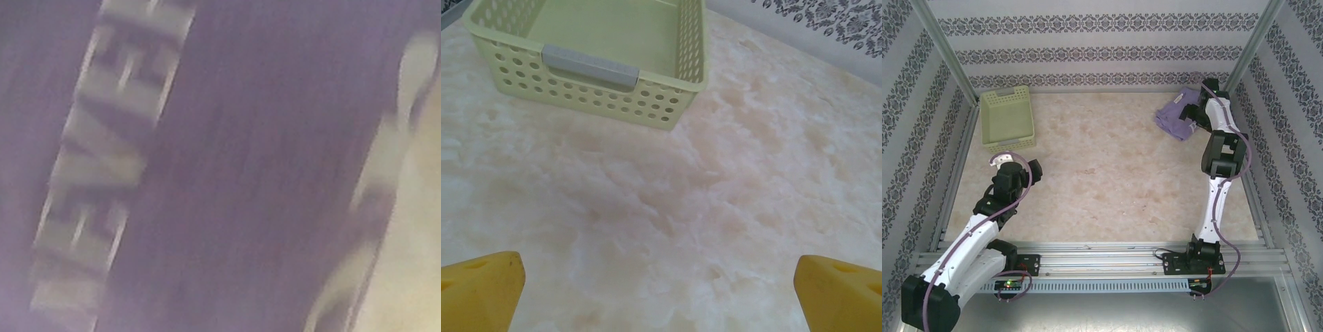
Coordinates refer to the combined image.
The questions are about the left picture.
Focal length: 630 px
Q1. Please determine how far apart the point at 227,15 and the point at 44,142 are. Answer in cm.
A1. 4.0 cm

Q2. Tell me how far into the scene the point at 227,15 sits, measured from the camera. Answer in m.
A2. 0.113 m

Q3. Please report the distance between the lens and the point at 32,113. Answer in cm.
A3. 11.4 cm

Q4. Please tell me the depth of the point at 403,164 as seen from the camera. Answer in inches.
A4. 4.8 in

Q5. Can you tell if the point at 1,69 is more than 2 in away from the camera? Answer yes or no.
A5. Yes

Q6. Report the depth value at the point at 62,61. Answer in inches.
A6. 4.5 in

